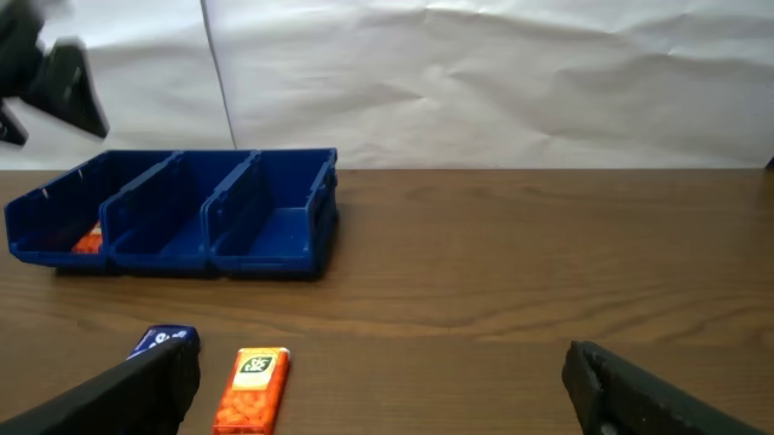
<question>Which side edge of the image is the orange pack at (252, 373) not close to, left or right? Format: JSON</question>
<answer>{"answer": "right"}</answer>
<question>Which side of the image, left or right, is nearer to the orange pack at (252, 373)? Format: JSON</question>
<answer>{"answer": "left"}</answer>
